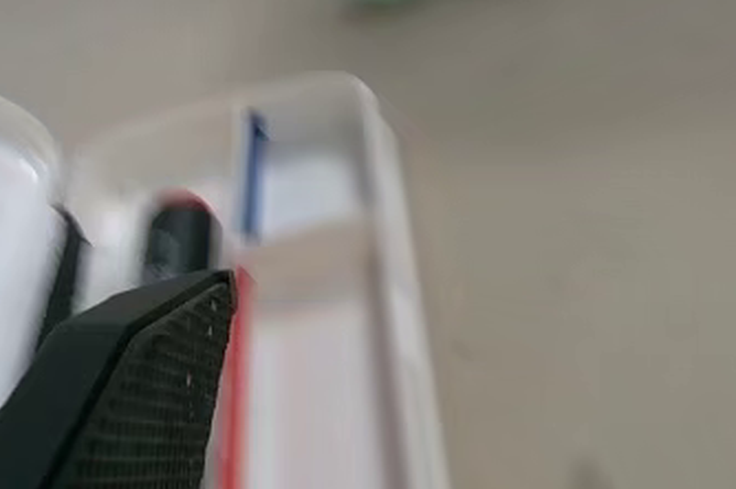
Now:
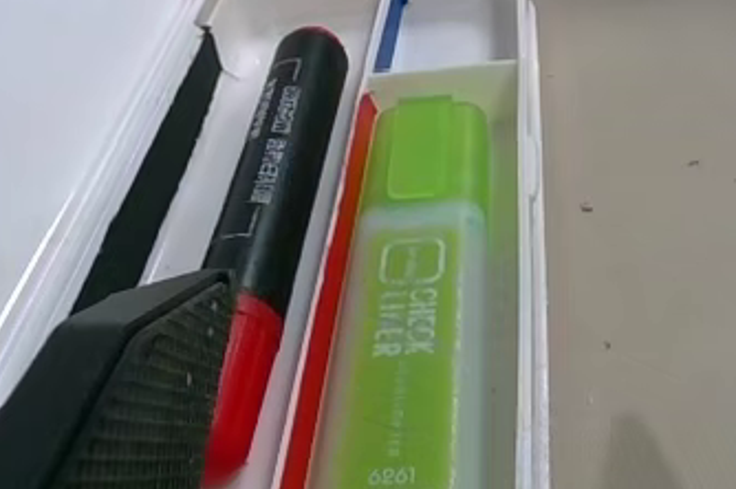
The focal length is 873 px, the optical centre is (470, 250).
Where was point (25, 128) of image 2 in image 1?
out of view
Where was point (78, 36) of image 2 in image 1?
out of view
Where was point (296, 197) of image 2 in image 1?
hidden
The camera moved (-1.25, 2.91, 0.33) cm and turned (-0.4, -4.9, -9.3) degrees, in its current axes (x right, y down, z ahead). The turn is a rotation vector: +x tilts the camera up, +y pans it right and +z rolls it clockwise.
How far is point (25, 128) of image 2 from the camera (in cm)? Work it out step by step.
Same point in image 1: out of view, so can't triangulate
Estimated depth: about 17.7 cm
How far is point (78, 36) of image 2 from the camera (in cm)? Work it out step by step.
Same point in image 1: out of view, so can't triangulate
Estimated depth: about 20.0 cm
